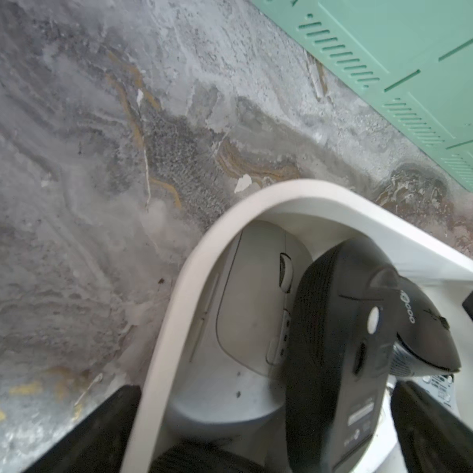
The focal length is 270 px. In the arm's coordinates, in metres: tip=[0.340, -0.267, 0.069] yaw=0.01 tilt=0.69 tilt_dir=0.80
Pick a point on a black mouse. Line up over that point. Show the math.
Black mouse: pixel (337, 347)
Where the gripper would land: (253, 378)
Error right in the picture ~ 0.020 m
Error up in the picture ~ 0.015 m
Picture right, in the arm's axes = (cos(yaw), sin(yaw)) = (cos(0.01), sin(0.01)) = (1.000, 0.010)
Picture up, in the arm's axes = (-sin(yaw), cos(yaw)) = (-0.010, 1.000)
Move = error right * picture right + error up * picture up = 0.020 * (1.000, 0.010) + 0.015 * (-0.010, 1.000) = (0.020, 0.015) m
New position = tip + move = (0.340, -0.267) + (0.020, 0.015) = (0.360, -0.252) m
Distance to move = sqrt(0.020**2 + 0.015**2) = 0.025 m
Lined up already (within 0.02 m)? 0.025 >= 0.02, so no
